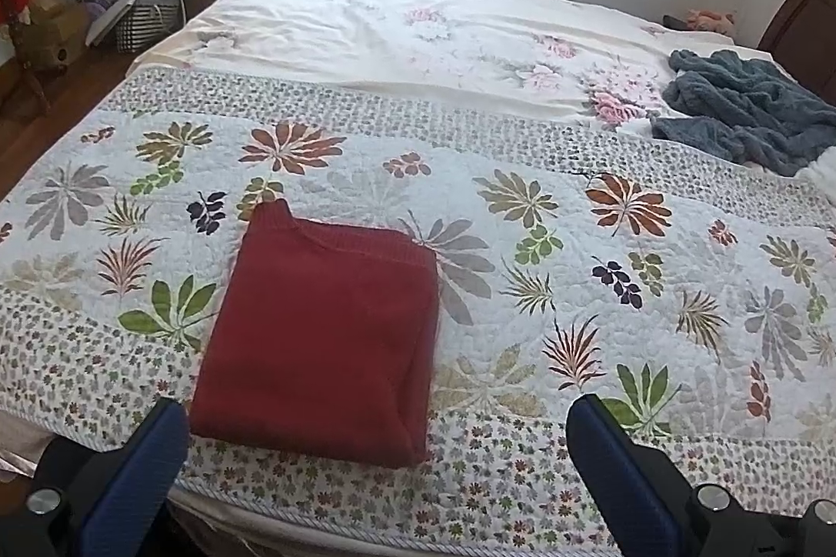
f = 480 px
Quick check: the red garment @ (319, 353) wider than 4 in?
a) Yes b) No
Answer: a) Yes
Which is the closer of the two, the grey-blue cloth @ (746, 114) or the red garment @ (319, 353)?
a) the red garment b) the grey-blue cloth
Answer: a) the red garment
